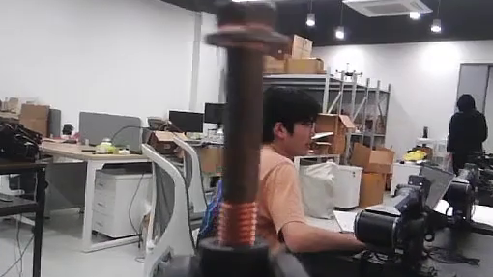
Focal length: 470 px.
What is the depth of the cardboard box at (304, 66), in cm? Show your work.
True size ≈ 50.7 cm
Opposite edges: (286, 66), (323, 66)
Size in pixels = 323 - 286 = 37 px
Depth = focal length · true size / size in pixels = 470 · 50.7 / 37 = 644.0 cm
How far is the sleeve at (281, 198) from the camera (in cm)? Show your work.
True size ≈ 11.9 cm
Opposite edges: (263, 201), (301, 195)
Size in pixels = √((301 - 263)² + (201 - 195)²) = 38 px
Depth = focal length · true size / size in pixels = 470 · 11.9 / 38 = 147.2 cm
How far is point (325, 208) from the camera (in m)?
5.286
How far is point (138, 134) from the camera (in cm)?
450.8
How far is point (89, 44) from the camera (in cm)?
544.3
